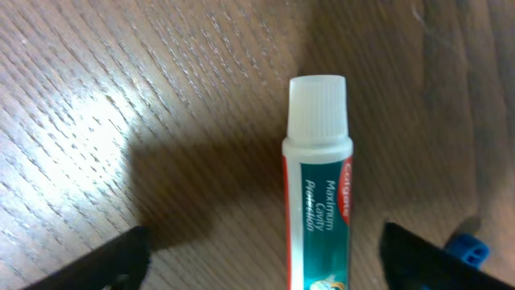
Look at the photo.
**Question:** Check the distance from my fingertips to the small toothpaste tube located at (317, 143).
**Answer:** 4.2 centimeters

